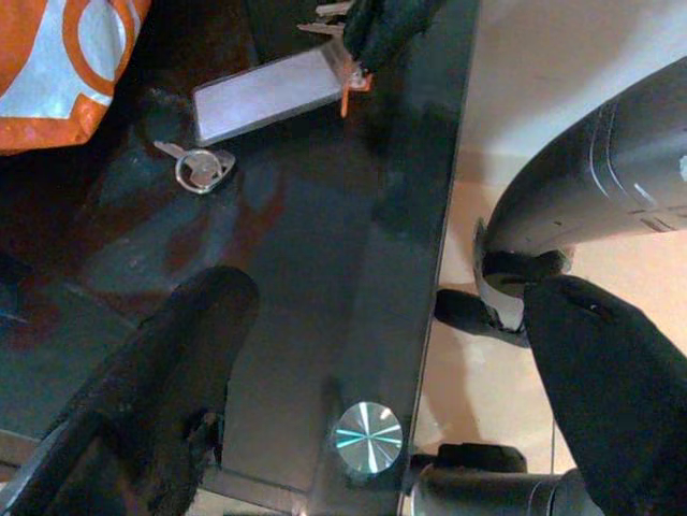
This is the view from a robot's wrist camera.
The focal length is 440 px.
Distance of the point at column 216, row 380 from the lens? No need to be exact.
Approximately 8 cm.
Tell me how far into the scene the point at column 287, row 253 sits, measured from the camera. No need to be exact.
The depth is 23 cm.
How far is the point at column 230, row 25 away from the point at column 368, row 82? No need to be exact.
roughly 11 cm
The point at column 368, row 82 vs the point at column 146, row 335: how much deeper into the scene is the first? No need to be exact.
My estimate is 18 cm.
